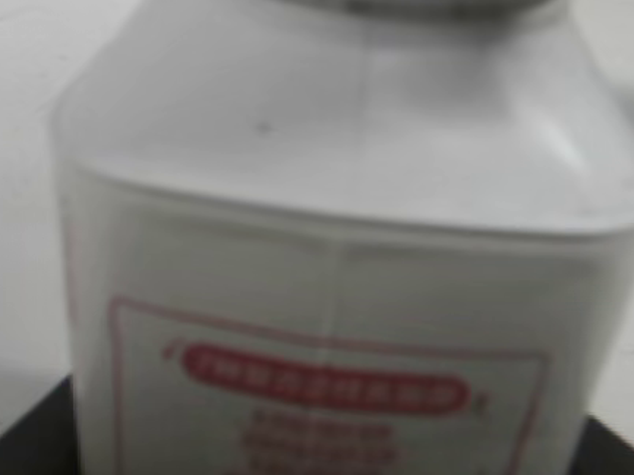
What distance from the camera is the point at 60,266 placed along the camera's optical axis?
19.0cm

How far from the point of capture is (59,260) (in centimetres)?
19.3

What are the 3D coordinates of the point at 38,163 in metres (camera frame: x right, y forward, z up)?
(-0.090, 0.229, 0.024)

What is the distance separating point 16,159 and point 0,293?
0.217ft

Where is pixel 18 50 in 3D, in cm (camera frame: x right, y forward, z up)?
(-12.7, 29.6, 7.9)

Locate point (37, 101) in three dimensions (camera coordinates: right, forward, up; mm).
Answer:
(-104, 262, 50)

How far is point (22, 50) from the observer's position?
0.296 m

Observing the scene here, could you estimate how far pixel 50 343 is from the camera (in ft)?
0.552

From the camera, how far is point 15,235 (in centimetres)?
19.9

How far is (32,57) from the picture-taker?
291 millimetres

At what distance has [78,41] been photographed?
1.021 ft

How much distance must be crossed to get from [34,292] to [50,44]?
0.163 meters

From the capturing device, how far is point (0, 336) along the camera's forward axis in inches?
6.62

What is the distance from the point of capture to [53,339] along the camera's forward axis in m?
0.170
